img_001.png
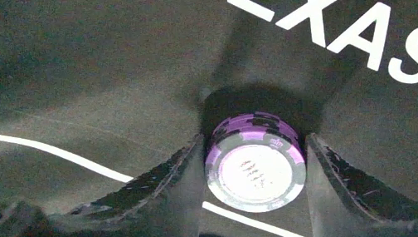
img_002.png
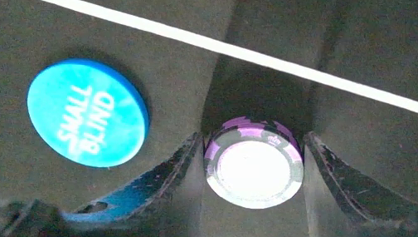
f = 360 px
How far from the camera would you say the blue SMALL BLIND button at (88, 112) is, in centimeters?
~15.6 cm

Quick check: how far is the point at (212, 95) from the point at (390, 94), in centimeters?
~7.1 cm

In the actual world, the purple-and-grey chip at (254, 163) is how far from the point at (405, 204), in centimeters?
~6.9 cm

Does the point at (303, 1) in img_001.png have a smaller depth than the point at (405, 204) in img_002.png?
no

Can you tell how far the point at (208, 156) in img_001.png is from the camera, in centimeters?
~13.5 cm

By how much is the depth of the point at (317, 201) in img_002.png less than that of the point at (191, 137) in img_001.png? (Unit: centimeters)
4.7 cm

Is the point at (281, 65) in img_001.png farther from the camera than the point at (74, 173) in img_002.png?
no

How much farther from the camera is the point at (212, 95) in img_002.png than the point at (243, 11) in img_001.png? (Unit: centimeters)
2.3 cm

